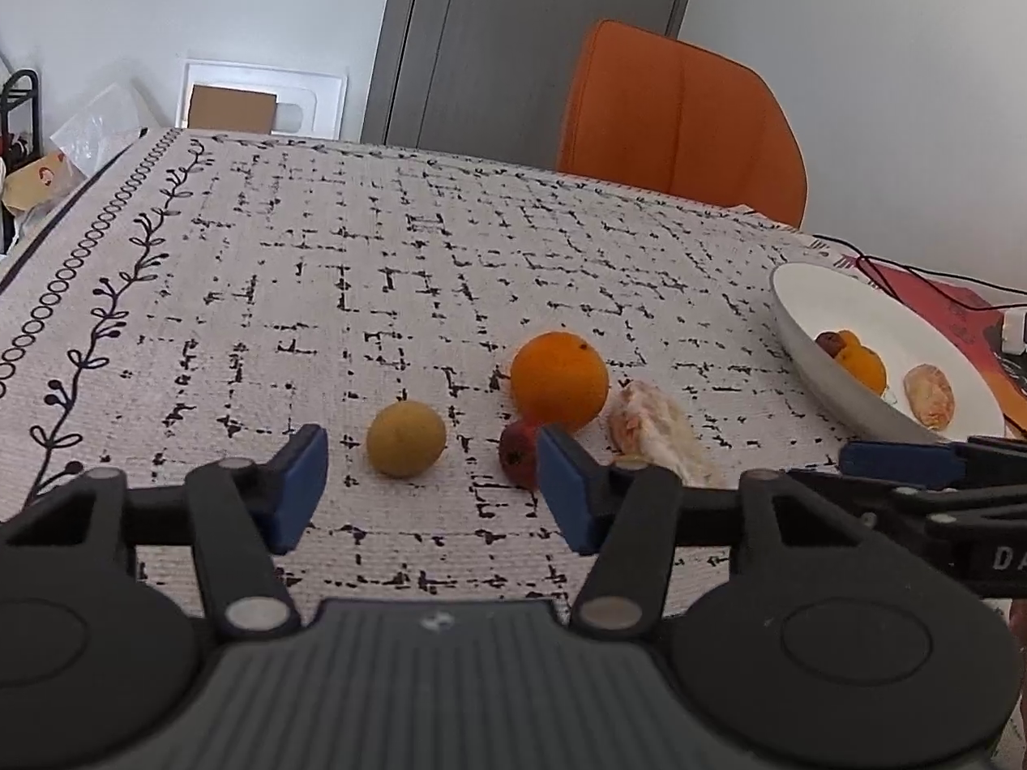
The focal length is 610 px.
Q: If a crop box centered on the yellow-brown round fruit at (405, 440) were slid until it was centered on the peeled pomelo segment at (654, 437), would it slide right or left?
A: Right
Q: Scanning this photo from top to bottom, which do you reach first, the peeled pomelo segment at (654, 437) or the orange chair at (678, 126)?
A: The orange chair
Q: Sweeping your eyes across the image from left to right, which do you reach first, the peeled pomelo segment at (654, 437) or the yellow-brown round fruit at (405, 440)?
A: The yellow-brown round fruit
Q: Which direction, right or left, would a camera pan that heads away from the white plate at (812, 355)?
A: Left
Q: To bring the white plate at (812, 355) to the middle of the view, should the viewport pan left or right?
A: Right
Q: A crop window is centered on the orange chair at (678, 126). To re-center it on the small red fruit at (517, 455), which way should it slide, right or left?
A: Left
